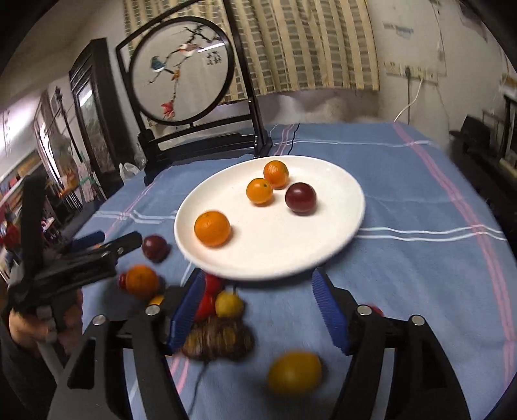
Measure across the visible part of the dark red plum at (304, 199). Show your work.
True span ≈ 4.0 cm
Endpoints: (284, 199), (316, 199)
Span in pixels = 316 - 284 = 32 px
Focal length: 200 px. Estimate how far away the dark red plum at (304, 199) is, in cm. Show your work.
Depth = focal length × true span / span in pixels = 200 × 4.0 / 32 = 25.0 cm
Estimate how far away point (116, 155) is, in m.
1.207
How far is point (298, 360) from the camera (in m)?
0.107
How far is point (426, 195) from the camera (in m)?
0.229
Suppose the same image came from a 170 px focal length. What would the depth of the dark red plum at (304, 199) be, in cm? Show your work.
Depth = focal length × true span / span in pixels = 170 × 4.0 / 32 = 21.2 cm
